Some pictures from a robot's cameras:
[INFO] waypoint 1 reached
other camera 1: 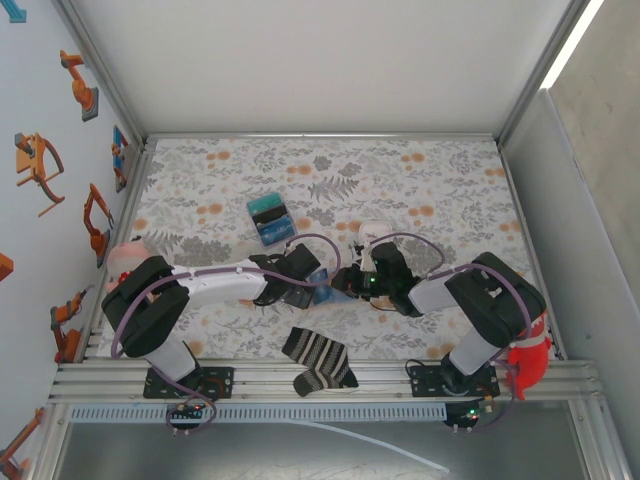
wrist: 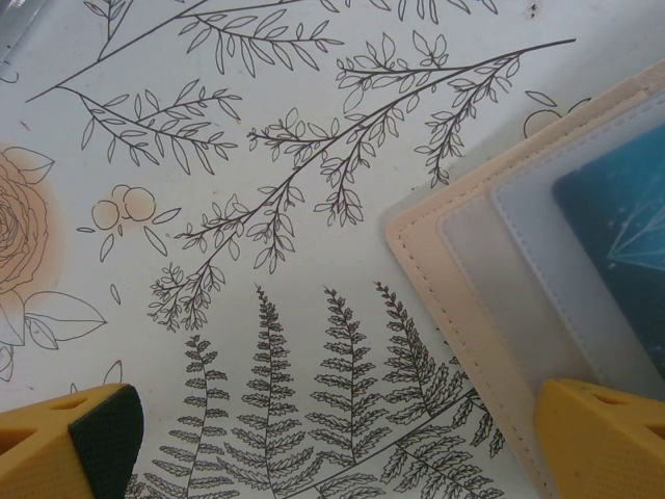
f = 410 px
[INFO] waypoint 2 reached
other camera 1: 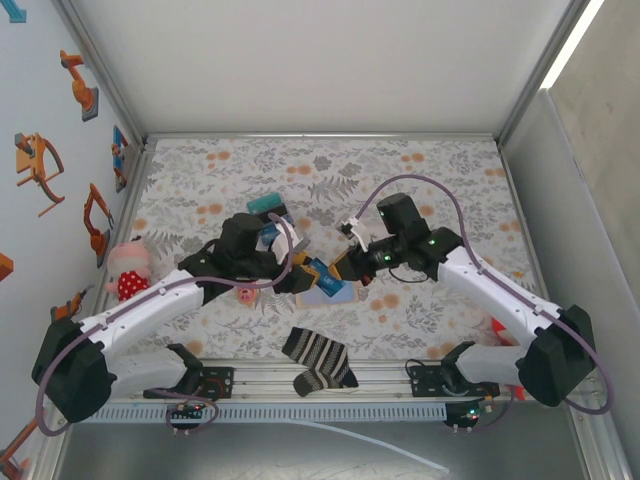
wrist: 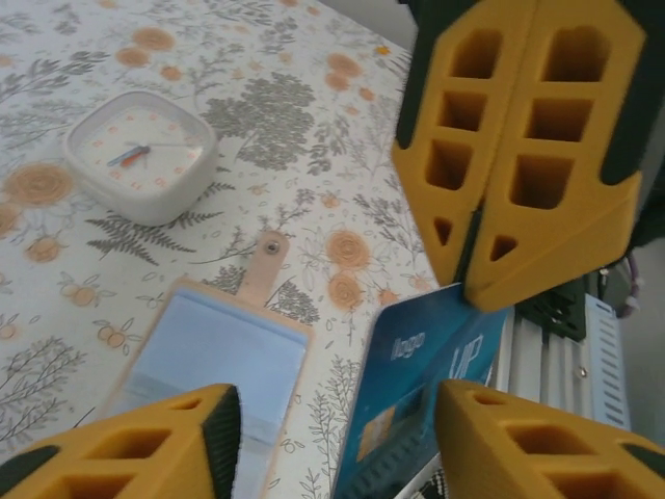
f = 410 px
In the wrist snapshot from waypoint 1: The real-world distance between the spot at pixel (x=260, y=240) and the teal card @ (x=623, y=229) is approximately 8cm.
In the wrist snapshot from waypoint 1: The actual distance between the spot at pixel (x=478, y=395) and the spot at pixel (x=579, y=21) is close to 9cm.
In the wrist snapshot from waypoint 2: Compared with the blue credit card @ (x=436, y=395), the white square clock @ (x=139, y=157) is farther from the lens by 20cm.
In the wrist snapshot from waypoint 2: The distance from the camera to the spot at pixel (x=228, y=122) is 39cm.
